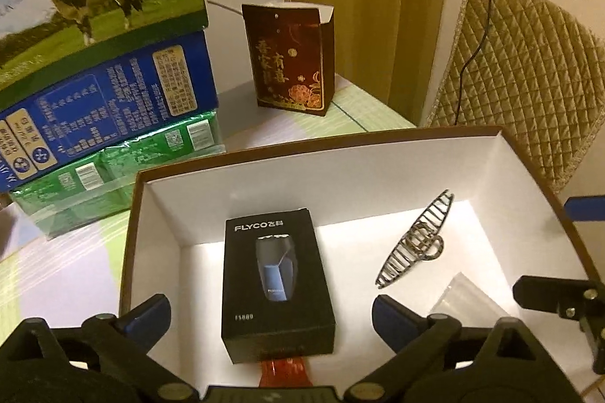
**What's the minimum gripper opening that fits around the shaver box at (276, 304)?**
7.8 centimetres.

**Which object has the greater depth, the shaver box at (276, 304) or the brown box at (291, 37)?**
The brown box.

